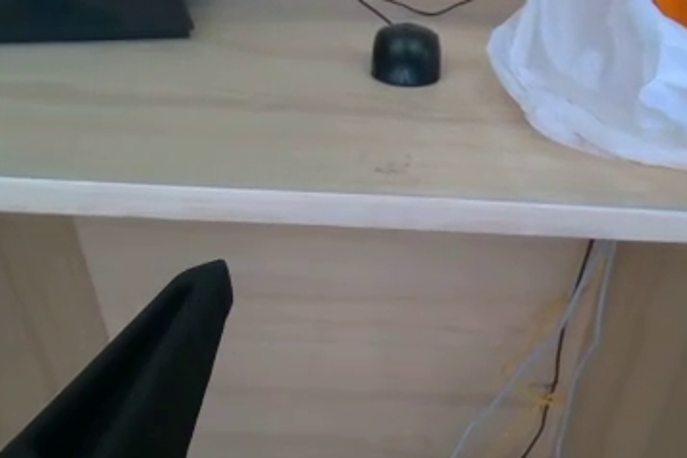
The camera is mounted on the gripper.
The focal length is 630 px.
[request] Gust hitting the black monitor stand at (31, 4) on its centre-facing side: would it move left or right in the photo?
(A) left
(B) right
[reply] A
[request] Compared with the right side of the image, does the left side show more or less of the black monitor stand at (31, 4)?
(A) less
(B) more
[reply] B
